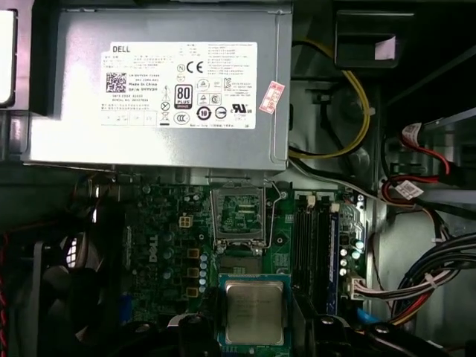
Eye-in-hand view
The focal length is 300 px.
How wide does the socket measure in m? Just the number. 0.049
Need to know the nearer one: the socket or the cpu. cpu
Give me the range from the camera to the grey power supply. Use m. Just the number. 0.143
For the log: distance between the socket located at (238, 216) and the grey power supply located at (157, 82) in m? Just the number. 0.165
